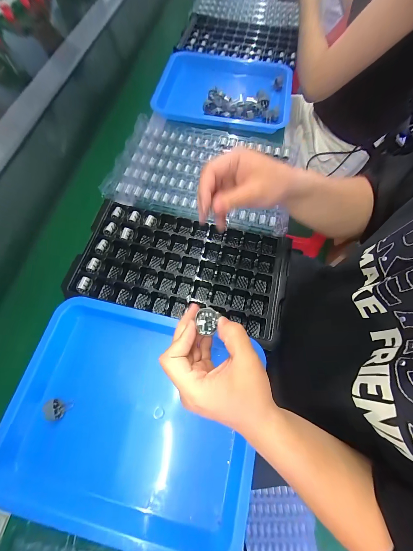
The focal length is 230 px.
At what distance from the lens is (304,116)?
75.8 cm

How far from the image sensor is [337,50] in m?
0.51

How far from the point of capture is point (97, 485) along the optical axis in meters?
0.36

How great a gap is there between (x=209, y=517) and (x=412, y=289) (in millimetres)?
461

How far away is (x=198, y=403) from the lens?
0.20 metres

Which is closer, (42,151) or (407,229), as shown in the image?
(407,229)

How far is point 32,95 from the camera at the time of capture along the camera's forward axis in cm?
130.9

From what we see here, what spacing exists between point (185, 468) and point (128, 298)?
34.5cm

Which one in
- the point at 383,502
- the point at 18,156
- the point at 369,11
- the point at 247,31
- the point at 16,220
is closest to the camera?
the point at 383,502

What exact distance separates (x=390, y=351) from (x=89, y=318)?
0.42 m

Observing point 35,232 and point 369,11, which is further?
point 35,232

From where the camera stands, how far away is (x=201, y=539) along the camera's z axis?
271 mm

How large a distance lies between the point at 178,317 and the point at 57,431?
0.26m

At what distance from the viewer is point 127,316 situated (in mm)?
353

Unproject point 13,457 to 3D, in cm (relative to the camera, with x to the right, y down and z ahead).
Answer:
(-25.9, 24.4, 30.4)

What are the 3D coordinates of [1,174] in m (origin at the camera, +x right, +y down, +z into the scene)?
(-1.380, -0.679, 1.522)

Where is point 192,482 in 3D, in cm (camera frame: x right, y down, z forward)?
(-2.7, 38.3, 41.9)

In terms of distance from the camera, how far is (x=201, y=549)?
262mm

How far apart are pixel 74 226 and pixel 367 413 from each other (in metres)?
2.47

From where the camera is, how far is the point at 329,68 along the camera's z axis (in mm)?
548

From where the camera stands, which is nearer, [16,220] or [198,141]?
[198,141]

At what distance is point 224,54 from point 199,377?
0.85 metres

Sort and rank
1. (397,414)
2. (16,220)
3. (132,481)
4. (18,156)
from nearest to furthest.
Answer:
1. (397,414)
2. (132,481)
3. (18,156)
4. (16,220)
